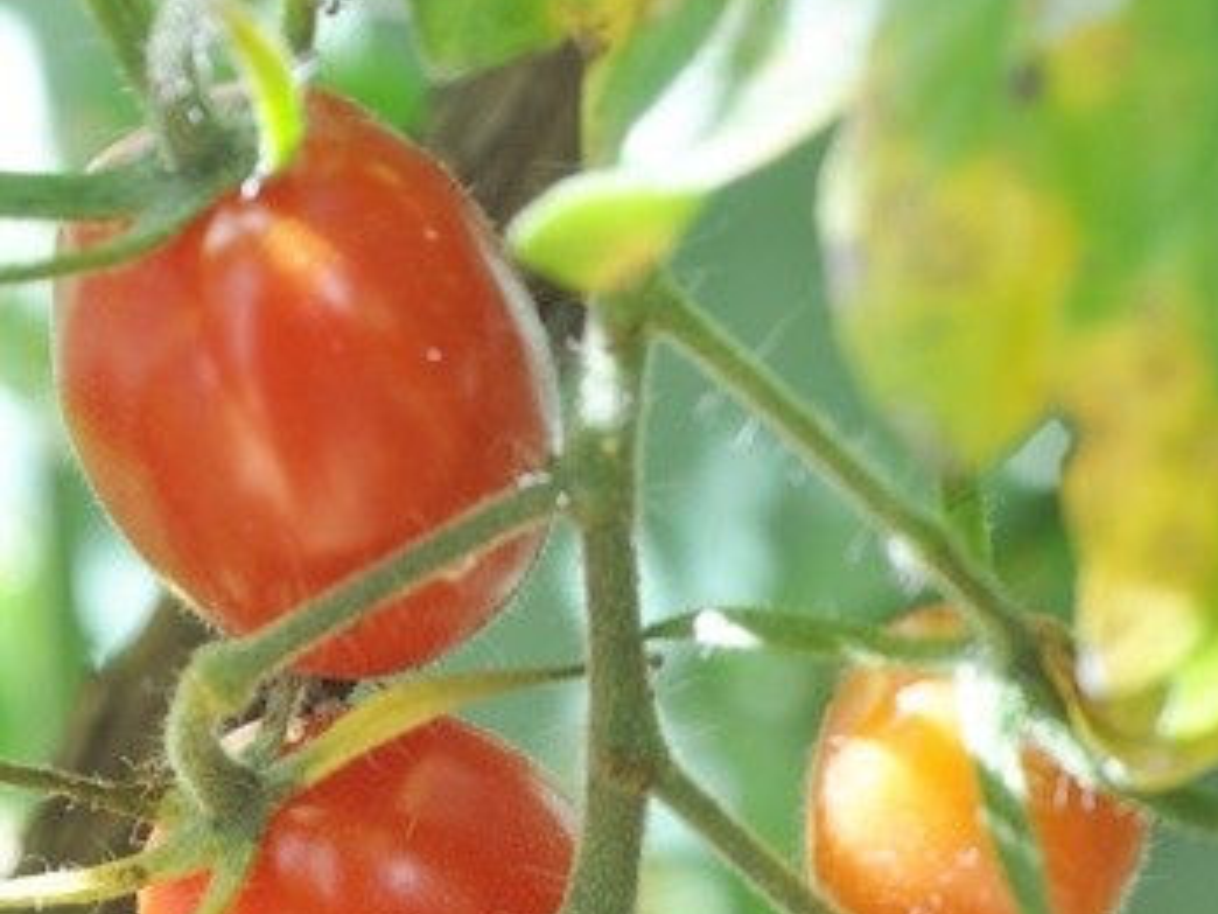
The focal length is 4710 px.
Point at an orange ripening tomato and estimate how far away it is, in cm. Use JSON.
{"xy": [309, 386], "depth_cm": 28.3}
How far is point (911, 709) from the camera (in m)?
0.299
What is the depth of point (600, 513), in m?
0.271
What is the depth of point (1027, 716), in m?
0.282
